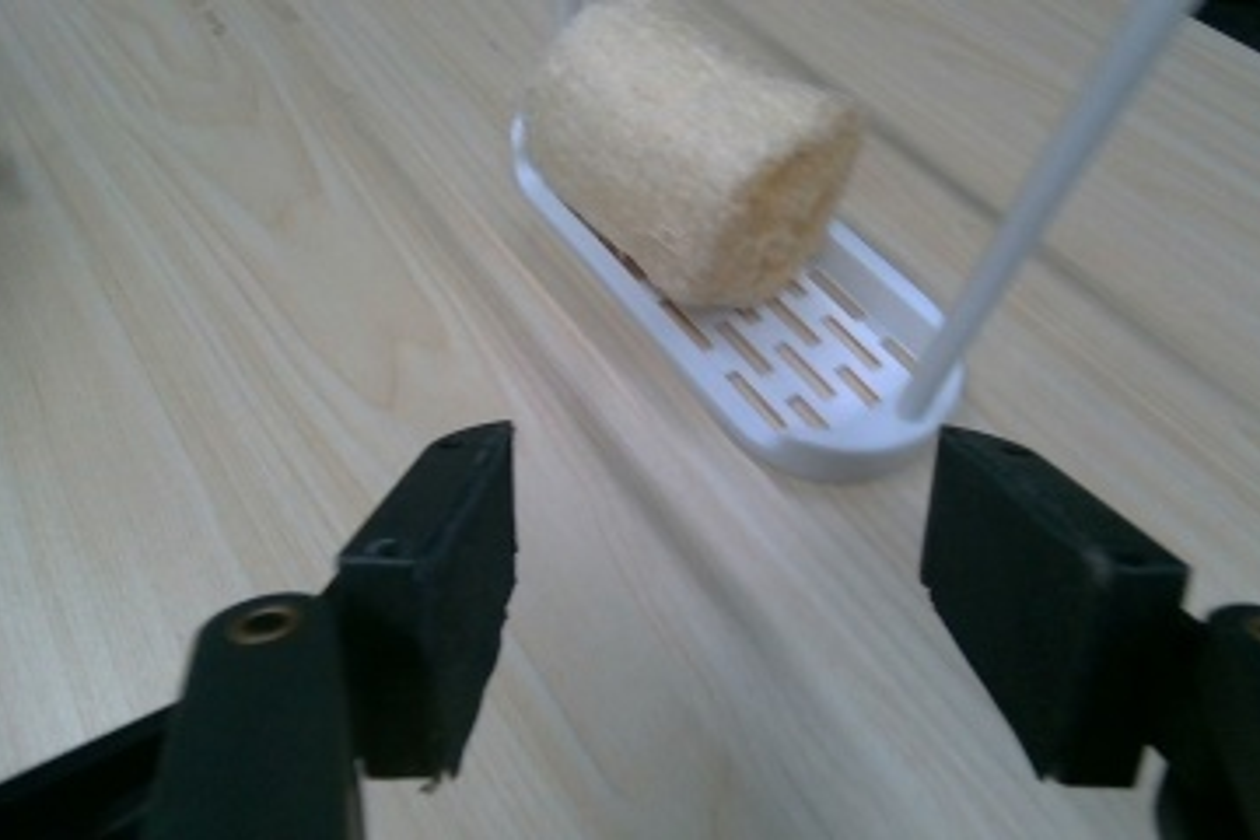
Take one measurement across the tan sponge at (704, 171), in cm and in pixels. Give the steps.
Real size ≈ 8.9 cm
Edges: (534, 84), (824, 232)
Apparent size = √((824 - 534)² + (232 - 84)²) = 326 px
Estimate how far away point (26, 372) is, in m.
0.21
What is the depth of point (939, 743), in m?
0.17
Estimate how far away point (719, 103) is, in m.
0.18
